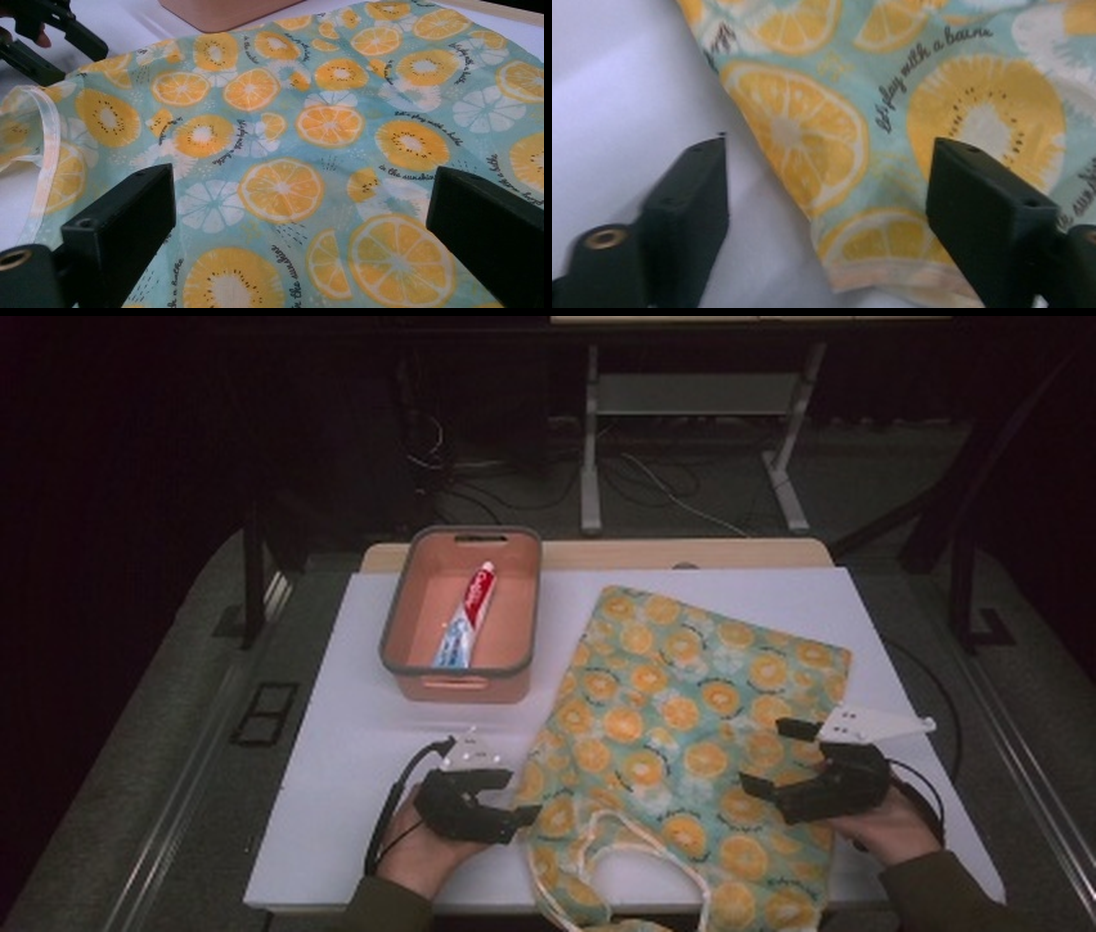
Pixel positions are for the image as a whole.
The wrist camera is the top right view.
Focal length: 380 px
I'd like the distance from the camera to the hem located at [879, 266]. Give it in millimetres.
98

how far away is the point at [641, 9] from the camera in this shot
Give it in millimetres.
143

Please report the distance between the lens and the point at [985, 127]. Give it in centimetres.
14.0

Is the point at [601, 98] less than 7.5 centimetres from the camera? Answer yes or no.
No

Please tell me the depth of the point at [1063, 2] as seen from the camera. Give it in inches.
7.6

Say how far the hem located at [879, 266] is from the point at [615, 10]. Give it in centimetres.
13.4

